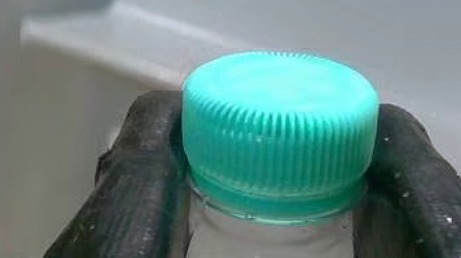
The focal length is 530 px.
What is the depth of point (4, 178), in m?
0.41
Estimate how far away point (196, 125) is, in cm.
7.7
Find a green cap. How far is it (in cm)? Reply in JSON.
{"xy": [280, 125], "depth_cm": 7.0}
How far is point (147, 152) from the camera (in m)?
0.08
